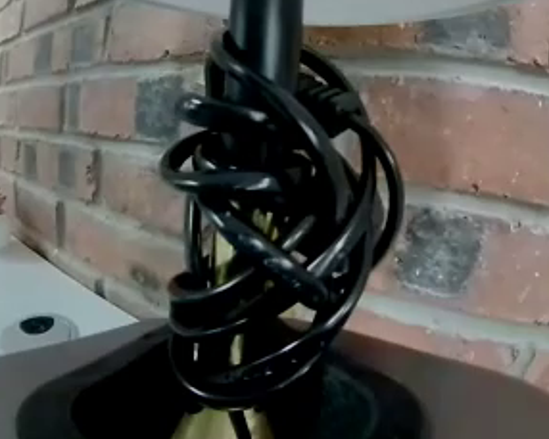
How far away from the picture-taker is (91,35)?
0.180 meters

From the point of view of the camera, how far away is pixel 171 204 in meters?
0.184

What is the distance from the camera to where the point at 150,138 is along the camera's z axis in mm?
179

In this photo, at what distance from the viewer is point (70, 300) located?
0.223 meters

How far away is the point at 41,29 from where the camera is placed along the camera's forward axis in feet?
0.667

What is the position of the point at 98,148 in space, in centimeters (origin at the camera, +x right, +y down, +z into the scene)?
(-14.1, -5.5, 20.1)

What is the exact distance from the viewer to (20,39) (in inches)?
8.70

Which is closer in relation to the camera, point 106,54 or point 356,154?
point 356,154

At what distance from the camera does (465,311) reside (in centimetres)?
13.7

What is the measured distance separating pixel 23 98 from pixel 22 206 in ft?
0.435

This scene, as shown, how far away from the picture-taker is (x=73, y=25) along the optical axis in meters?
0.185

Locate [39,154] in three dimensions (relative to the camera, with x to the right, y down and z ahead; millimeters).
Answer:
(-246, -62, 239)

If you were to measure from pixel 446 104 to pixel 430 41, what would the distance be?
3.0 cm

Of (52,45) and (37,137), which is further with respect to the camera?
(37,137)

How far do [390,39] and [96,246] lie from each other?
26.1 cm

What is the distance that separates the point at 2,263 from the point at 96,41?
260mm

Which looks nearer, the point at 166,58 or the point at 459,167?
the point at 459,167

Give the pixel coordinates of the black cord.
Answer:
(269, 202)
